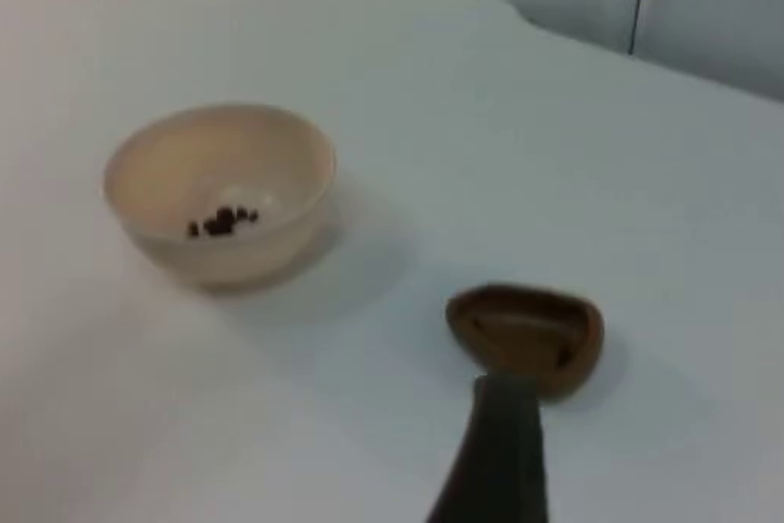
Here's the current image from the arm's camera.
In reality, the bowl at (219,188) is 5.5 inches wide.
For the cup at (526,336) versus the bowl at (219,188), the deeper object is the bowl.
